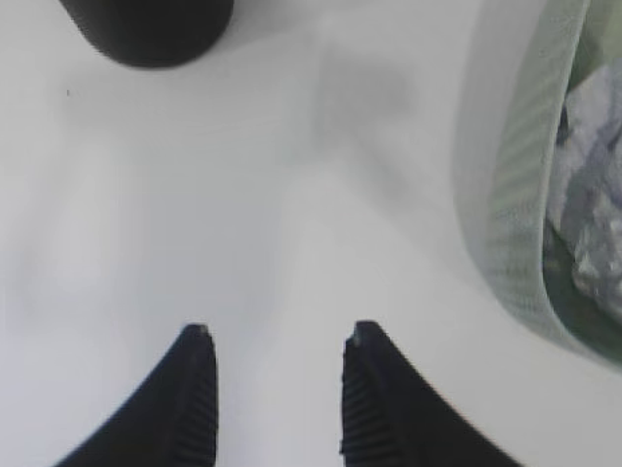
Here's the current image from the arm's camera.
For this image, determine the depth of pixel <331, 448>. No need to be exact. 30 centimetres or so.
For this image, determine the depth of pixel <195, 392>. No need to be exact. 9 centimetres or so.
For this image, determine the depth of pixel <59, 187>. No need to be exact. 31 centimetres or so.
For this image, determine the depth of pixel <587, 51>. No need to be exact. 33 centimetres or so.
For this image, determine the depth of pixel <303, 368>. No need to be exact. 30 centimetres or so.
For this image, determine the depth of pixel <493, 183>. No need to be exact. 31 centimetres or so.
